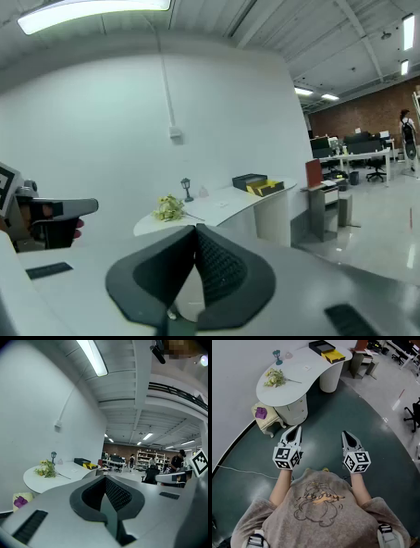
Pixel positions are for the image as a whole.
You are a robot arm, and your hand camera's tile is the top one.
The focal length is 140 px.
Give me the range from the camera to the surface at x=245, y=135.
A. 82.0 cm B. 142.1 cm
B.
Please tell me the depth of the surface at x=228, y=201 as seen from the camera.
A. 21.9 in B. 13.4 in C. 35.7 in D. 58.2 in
C.
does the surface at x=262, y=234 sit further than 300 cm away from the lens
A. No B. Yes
A.
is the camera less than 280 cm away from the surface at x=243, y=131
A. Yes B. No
A.
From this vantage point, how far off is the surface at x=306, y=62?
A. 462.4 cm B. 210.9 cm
B.
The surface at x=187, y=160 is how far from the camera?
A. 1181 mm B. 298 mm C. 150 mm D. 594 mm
A.
